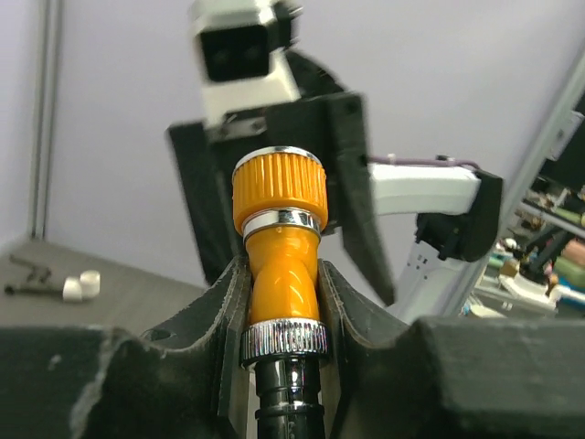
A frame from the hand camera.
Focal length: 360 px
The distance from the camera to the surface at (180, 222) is 82.9 cm.
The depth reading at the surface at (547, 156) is 79.5 cm.
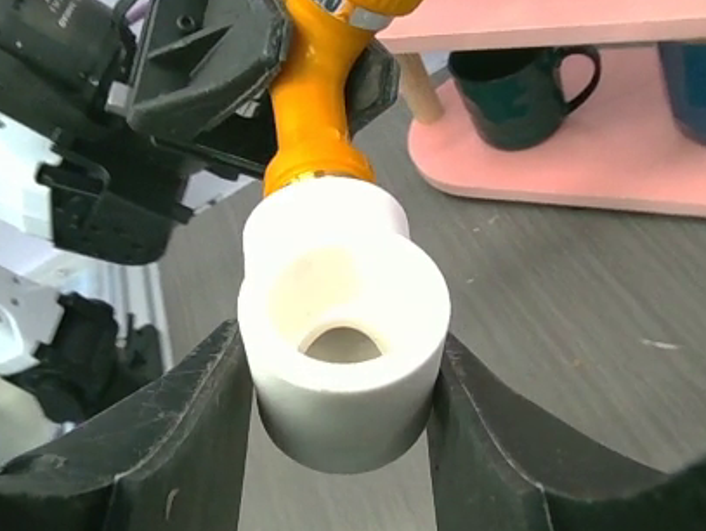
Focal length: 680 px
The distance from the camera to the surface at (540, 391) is 48.8 cm.
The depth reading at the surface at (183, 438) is 9.1 cm.
